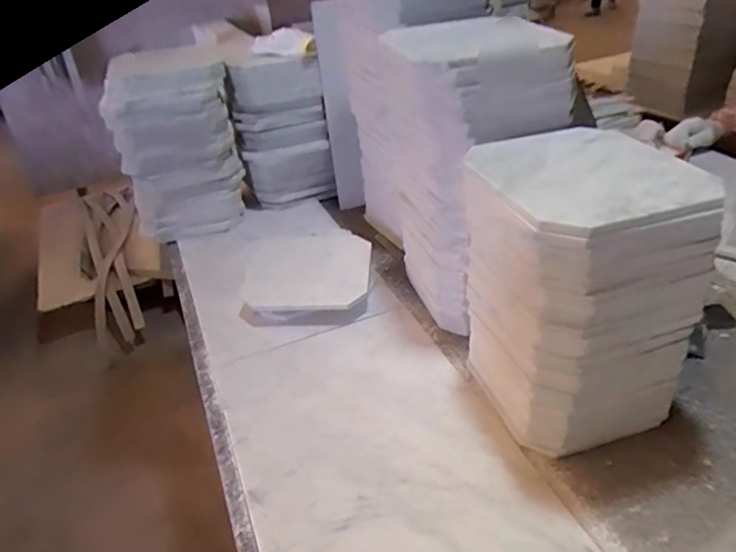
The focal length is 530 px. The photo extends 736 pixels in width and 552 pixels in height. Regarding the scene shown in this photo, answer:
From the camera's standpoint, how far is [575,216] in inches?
18.45

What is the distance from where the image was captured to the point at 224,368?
2.512 ft

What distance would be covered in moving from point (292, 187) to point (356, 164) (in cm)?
15.8

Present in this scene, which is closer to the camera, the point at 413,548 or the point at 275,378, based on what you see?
the point at 413,548

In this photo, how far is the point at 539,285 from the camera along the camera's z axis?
1.627 ft

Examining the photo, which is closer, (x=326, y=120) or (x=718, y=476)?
(x=718, y=476)

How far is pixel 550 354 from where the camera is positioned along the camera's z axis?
1.723 feet

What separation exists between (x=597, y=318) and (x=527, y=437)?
18.9 centimetres

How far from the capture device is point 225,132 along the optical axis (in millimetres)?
1046

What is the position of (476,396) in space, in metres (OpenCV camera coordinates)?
(0.143, 0.157, 0.696)

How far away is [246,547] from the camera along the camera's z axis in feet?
1.830

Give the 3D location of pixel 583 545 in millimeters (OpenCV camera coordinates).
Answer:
(211, 264, 521)

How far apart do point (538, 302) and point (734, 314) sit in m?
0.476

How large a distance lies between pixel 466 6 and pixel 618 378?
0.576 meters

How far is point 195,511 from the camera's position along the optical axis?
151.3 cm

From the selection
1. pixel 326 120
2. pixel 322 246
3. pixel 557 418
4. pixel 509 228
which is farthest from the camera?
pixel 326 120

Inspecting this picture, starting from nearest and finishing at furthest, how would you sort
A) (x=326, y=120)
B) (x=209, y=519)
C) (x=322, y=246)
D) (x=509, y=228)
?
(x=509, y=228)
(x=322, y=246)
(x=326, y=120)
(x=209, y=519)

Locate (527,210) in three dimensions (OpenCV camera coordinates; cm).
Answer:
(14.5, -6.0, 48.5)

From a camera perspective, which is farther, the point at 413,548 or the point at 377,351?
the point at 377,351

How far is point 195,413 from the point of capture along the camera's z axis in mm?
1545

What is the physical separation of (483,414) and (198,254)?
0.688m

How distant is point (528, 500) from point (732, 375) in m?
0.360

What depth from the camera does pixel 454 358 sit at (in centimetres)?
75.9
